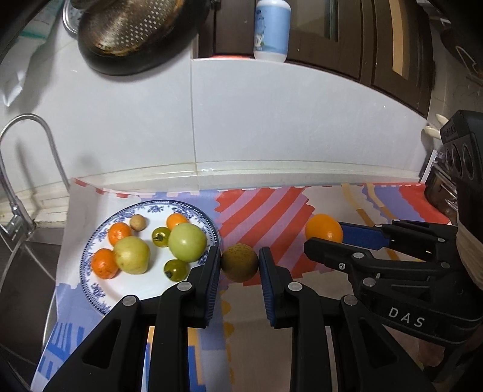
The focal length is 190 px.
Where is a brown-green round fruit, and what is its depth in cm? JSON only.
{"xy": [238, 259], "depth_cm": 11.6}
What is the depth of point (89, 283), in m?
0.170
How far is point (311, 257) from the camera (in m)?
0.133
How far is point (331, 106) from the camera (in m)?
0.279
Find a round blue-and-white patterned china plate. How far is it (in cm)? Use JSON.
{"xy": [103, 293], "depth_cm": 16.6}
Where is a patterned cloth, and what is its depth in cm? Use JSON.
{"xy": [240, 354], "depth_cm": 14.1}
